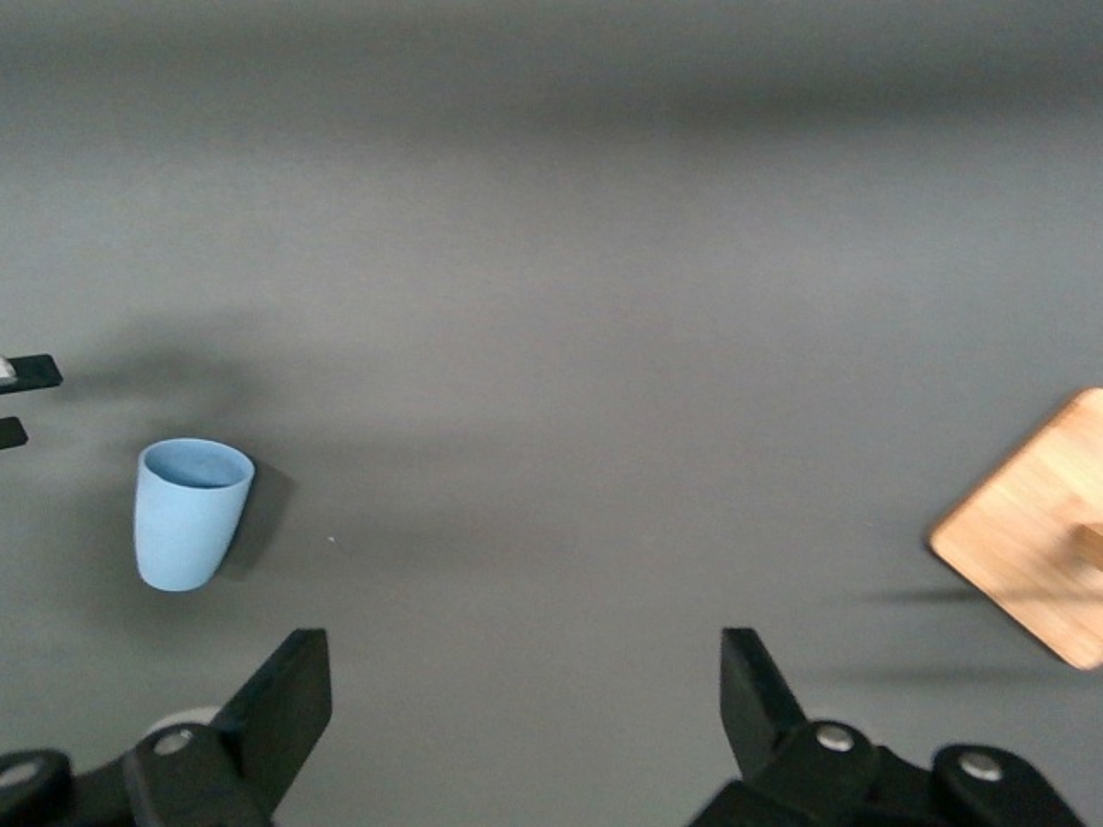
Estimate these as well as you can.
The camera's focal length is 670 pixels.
Next: overall length of the cup seen at (x=193, y=481). Answer in centimetres. Leave out the unit.
12.3
Range to the cup seen at (x=193, y=481), in centimetres? Leave out the unit.
54.0
